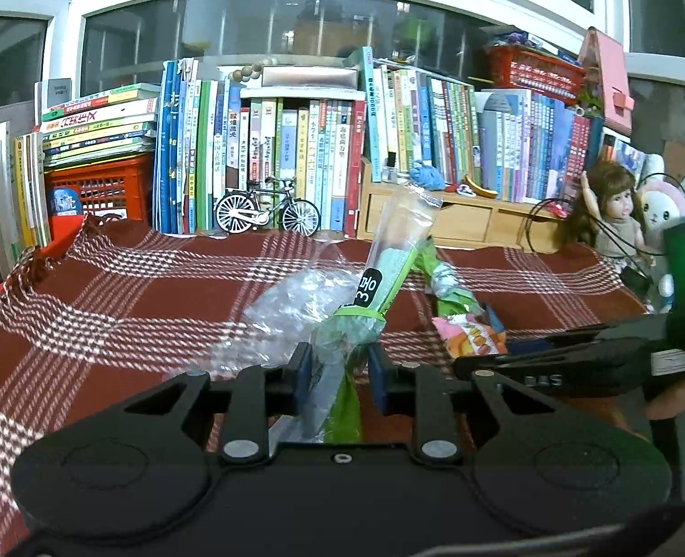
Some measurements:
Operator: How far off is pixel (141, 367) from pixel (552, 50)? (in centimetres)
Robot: 84.1 centimeters
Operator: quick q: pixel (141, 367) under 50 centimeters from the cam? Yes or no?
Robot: yes
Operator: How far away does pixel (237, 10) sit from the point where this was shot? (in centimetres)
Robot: 58.7 centimeters
